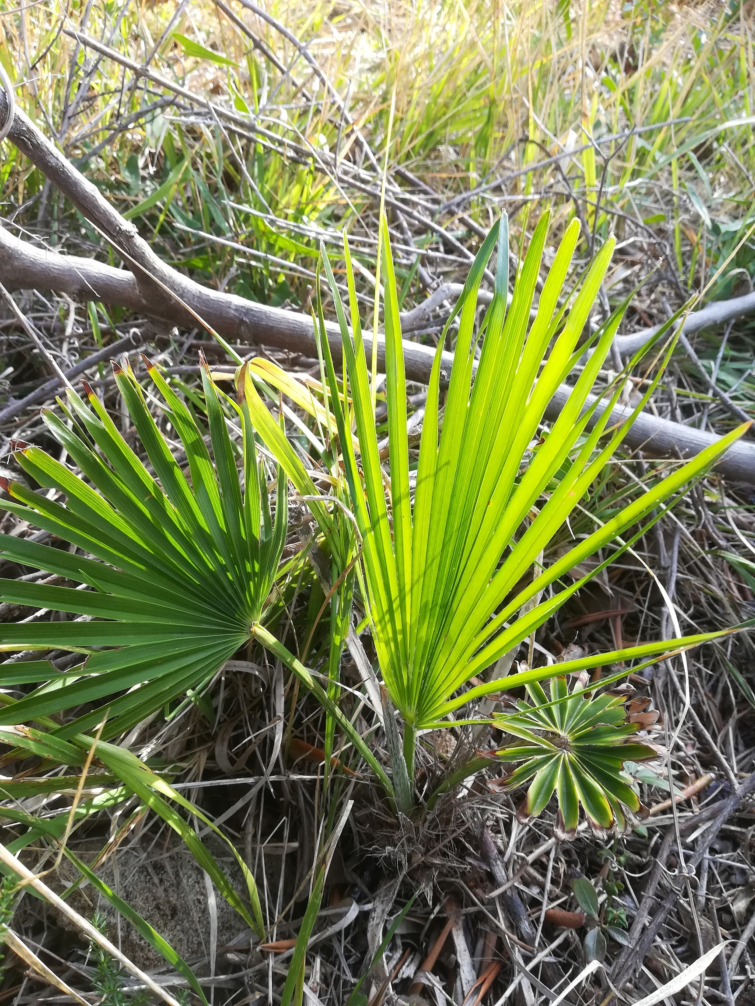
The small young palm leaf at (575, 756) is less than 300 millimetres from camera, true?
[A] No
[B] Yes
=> A
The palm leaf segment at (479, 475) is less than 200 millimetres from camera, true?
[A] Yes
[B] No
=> B
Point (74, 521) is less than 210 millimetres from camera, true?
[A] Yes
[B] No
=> B
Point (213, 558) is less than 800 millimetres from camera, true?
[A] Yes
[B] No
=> A
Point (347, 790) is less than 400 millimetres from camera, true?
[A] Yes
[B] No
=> B
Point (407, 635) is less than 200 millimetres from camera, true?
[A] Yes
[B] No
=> B
